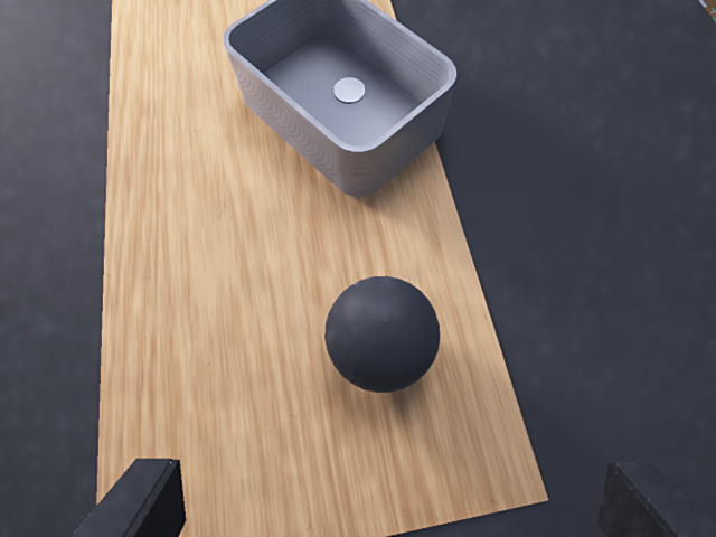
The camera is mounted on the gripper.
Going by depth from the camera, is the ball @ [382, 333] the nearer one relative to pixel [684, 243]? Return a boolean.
True
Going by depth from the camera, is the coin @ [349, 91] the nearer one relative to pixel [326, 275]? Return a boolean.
False
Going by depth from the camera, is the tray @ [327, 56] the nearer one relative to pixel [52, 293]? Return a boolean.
False
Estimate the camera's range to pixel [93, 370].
Approx. 23.5 cm.
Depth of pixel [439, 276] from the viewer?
Approx. 25.1 cm.
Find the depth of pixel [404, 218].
Approx. 26.6 cm.
